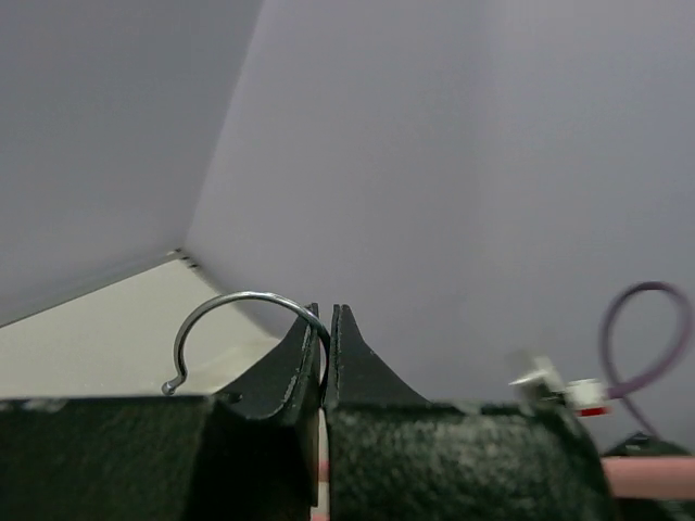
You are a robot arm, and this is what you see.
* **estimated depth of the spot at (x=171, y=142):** 78 centimeters
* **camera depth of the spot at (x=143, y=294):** 86 centimeters
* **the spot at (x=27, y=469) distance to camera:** 3 centimeters
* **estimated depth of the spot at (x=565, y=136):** 60 centimeters
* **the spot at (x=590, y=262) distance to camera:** 64 centimeters
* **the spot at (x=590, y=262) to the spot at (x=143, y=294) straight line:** 81 centimeters
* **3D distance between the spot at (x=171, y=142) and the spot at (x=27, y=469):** 84 centimeters
